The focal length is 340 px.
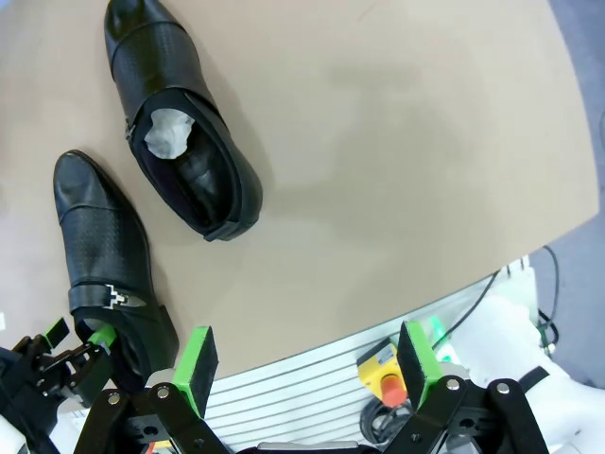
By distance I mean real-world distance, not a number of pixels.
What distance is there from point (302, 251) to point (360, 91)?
0.559 feet

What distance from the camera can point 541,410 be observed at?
11.60 inches

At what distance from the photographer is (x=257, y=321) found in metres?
0.380

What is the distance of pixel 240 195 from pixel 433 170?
0.198m

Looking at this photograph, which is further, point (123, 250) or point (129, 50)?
point (123, 250)

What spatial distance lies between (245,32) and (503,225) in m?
0.342

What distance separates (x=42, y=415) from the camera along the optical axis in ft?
0.662

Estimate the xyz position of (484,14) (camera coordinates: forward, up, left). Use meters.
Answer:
(0.274, 0.233, -0.193)

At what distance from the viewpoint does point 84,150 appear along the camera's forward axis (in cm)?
31.9

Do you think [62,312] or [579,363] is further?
[579,363]

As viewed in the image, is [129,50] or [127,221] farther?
[127,221]

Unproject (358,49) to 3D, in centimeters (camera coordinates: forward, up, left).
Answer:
(29.2, 17.6, -5.4)

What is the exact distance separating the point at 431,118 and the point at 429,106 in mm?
13

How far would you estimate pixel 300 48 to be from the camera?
293 mm

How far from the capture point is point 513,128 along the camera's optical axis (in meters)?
0.312

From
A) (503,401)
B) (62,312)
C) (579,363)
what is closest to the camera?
(503,401)

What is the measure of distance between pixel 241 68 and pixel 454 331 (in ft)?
1.592

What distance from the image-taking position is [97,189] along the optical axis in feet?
0.994

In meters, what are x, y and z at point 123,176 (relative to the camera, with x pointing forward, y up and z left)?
(0.329, 0.062, 0.191)

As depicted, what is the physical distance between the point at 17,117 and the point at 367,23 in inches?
16.56

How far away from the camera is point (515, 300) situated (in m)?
0.506

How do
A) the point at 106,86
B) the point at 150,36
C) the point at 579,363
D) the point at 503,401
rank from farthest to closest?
the point at 579,363 > the point at 106,86 > the point at 150,36 > the point at 503,401

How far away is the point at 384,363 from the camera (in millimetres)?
501
